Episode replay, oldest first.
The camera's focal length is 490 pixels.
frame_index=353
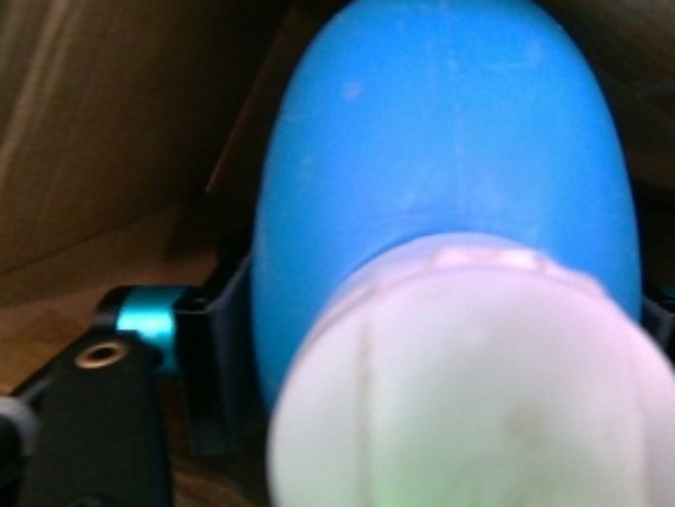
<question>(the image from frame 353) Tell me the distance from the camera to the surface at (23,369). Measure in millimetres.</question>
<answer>Around 72 mm</answer>
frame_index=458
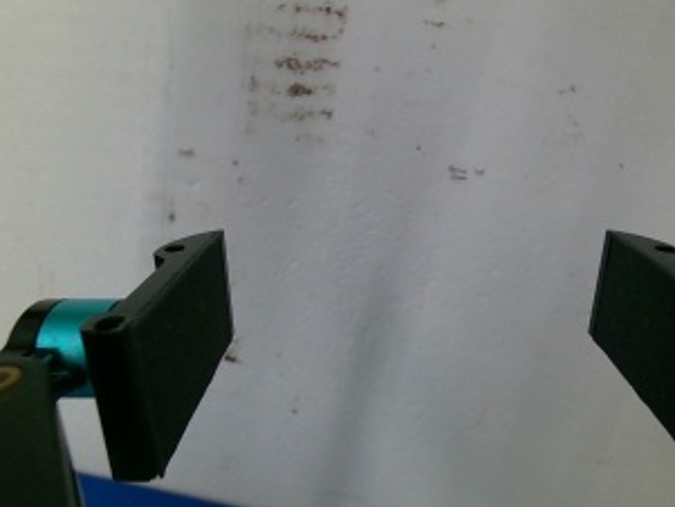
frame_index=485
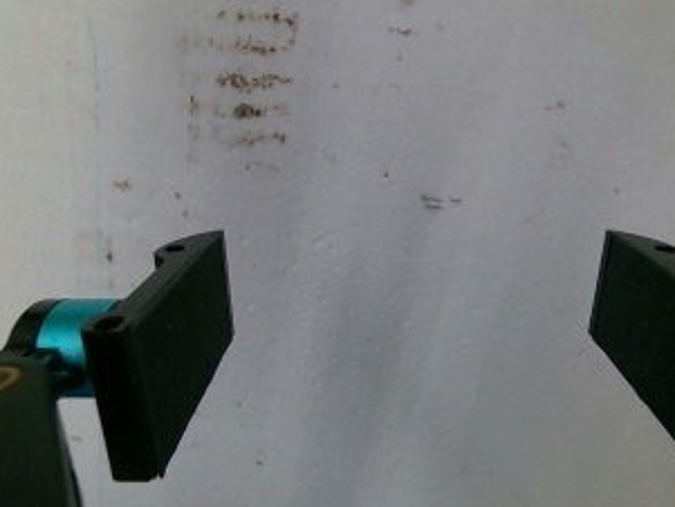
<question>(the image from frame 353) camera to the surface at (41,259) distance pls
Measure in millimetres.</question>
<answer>Around 110 mm</answer>
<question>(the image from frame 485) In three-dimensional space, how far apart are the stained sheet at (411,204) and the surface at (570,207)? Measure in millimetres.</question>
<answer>Around 64 mm</answer>
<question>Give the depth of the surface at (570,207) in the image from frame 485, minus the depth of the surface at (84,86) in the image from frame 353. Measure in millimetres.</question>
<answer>96 mm</answer>
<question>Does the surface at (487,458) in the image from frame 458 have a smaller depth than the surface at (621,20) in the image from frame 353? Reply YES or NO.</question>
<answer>NO</answer>
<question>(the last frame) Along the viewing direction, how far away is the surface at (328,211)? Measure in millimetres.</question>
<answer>Around 200 mm</answer>
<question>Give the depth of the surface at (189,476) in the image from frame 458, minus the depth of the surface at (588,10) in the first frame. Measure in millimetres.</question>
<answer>202 mm</answer>
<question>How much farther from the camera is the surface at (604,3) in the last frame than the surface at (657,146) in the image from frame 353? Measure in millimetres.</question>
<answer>67 mm</answer>
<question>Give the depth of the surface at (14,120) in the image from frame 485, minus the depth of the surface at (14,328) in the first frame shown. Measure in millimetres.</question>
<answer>119 mm</answer>
